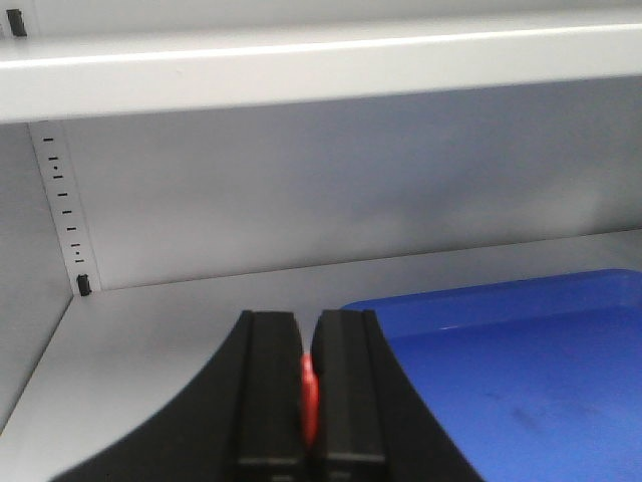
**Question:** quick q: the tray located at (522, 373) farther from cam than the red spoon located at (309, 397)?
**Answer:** yes

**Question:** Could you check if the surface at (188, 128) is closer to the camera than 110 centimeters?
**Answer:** yes

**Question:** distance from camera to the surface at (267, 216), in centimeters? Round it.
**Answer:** 58

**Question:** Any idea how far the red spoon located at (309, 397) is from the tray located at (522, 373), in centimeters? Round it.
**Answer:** 38

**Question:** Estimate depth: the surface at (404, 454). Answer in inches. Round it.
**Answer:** 3

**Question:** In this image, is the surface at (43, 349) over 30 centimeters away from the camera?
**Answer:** yes

